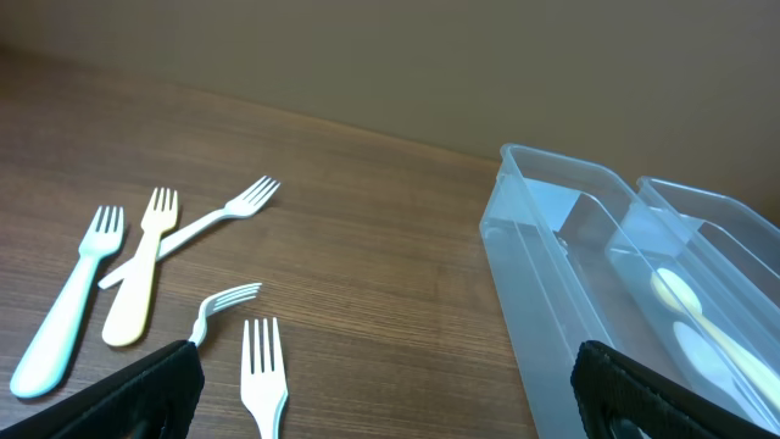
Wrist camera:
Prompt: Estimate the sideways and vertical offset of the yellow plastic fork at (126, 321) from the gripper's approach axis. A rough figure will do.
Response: The alignment correction needed for the yellow plastic fork at (126, 321) in the end effector's frame is 168 mm left and 95 mm down.

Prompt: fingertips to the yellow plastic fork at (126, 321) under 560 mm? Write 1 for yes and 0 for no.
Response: 1

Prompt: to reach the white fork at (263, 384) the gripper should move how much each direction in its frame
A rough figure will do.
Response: Should be 77 mm left, 125 mm down and 102 mm forward.

